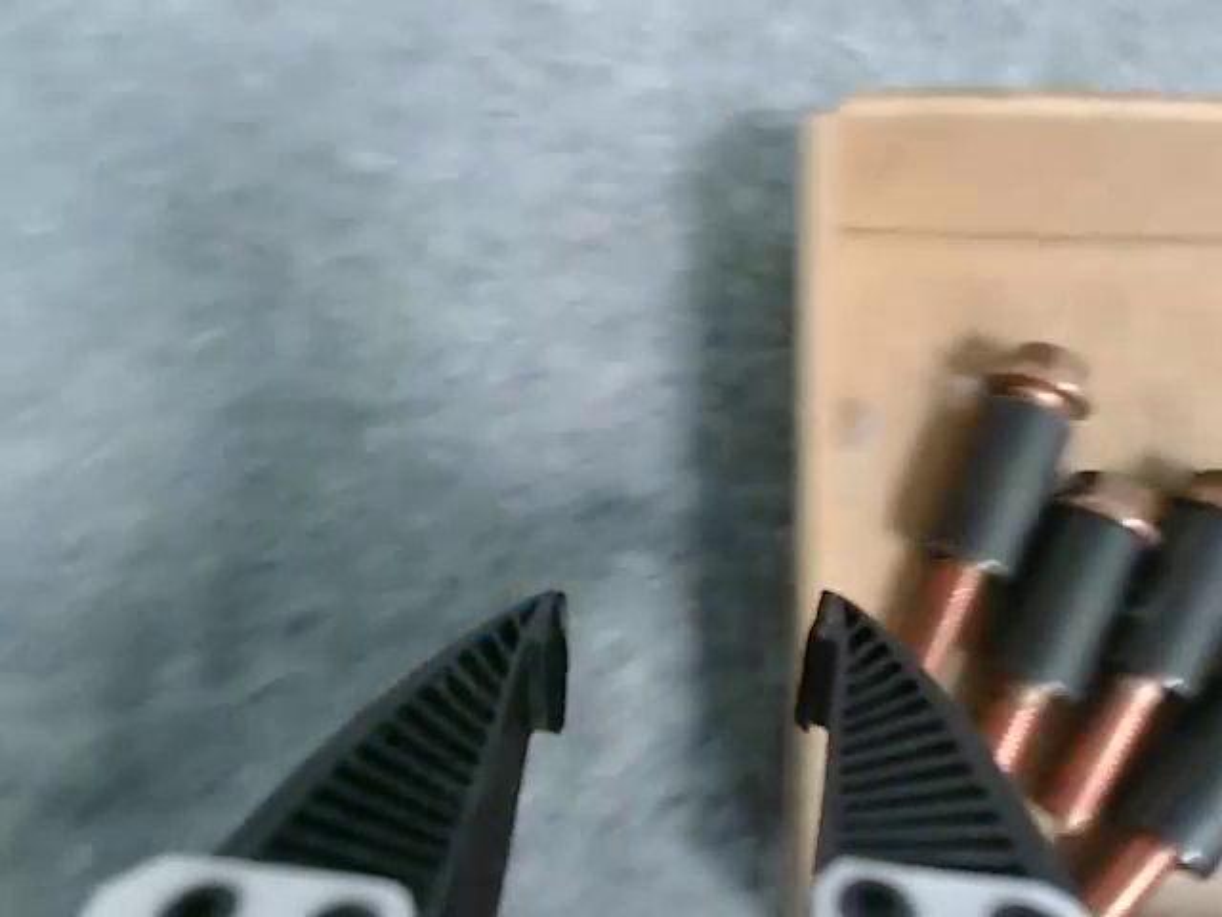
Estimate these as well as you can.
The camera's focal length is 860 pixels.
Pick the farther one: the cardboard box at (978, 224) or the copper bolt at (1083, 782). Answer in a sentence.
Of the cardboard box at (978, 224) and the copper bolt at (1083, 782), the camera is farther from the cardboard box.
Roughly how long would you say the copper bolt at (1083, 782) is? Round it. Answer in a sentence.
In real life, the copper bolt at (1083, 782) is about 3 cm long.
